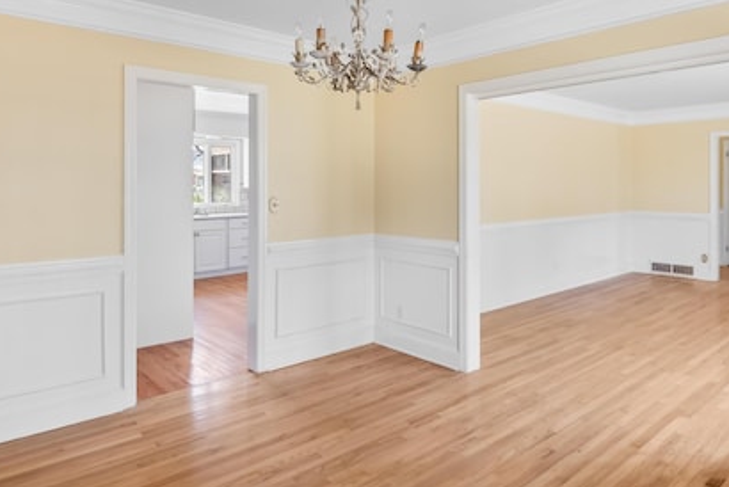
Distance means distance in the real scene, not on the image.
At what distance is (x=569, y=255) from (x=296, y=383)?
14.8ft

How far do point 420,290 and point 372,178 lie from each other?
1.11 m

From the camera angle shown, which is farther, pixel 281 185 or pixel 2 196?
pixel 281 185

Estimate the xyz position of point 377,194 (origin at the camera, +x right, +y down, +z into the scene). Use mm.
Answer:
(137, -457, 4702)

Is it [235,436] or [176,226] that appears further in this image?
[176,226]

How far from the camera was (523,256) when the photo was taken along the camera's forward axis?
6.27 m

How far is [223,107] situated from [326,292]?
5362mm

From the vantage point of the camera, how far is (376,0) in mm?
3115

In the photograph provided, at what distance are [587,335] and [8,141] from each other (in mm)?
4730

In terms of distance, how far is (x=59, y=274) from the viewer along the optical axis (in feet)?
10.9

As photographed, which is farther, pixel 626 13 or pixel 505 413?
pixel 505 413

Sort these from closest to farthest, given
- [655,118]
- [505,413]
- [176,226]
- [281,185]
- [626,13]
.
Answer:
[626,13], [505,413], [281,185], [176,226], [655,118]

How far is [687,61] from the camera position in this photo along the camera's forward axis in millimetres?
2640

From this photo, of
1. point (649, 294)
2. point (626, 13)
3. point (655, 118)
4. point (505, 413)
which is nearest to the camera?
point (626, 13)

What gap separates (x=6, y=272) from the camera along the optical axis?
3164mm

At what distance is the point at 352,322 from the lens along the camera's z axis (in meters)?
4.71

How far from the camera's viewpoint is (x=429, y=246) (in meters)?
4.25

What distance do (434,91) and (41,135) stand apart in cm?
270

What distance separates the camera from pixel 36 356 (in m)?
3.30

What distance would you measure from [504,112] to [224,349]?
391 cm

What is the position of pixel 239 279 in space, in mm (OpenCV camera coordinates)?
(-1872, 519, 8208)

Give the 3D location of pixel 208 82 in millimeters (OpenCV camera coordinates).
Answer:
(-1107, -1171, 3757)

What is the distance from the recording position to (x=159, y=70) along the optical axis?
11.7 ft
